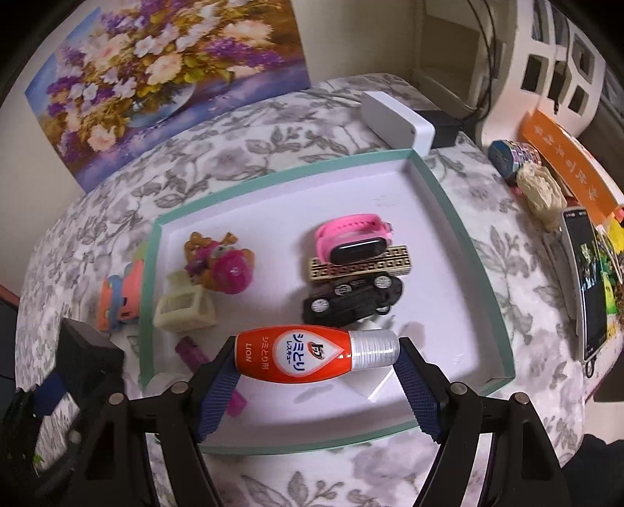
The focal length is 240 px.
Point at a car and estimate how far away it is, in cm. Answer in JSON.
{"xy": [350, 299], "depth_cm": 15.7}
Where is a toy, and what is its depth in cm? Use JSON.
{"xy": [116, 292], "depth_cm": 21.1}
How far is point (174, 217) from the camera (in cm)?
22.7
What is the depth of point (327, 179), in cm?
23.2
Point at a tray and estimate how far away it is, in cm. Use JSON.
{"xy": [445, 204], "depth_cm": 18.6}
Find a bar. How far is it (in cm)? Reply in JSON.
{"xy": [363, 267], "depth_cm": 18.0}
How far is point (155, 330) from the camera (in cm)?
19.0
